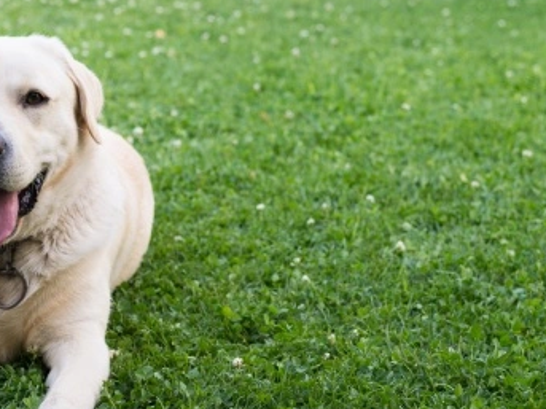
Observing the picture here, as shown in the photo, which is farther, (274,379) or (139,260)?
(139,260)

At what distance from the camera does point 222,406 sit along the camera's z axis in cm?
361

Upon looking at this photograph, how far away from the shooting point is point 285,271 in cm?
470

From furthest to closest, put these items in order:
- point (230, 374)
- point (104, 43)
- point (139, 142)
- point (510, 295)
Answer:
1. point (104, 43)
2. point (139, 142)
3. point (510, 295)
4. point (230, 374)

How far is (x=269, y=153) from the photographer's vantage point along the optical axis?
6121 mm

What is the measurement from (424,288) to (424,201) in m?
1.03

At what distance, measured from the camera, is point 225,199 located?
5.49m

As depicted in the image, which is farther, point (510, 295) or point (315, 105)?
point (315, 105)

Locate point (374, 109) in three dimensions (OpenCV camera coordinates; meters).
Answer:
(0.57, -0.53, 7.03)

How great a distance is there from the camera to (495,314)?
428cm

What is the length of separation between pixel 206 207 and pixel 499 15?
17.6 ft

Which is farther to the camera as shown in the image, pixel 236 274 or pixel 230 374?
pixel 236 274

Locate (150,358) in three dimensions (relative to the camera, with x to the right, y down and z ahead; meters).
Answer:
(-0.38, 0.48, 3.92)

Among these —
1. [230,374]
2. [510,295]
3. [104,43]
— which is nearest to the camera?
[230,374]

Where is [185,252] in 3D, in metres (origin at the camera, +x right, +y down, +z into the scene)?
(-0.34, 0.19, 4.90)

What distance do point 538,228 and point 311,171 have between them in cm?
120

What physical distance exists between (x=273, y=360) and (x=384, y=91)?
371 centimetres

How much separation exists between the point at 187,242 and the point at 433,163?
154cm

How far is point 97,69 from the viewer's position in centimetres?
788

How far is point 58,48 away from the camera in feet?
13.1

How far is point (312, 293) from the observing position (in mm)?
4489

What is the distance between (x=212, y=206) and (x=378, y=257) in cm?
89

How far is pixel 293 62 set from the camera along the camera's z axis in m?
8.17
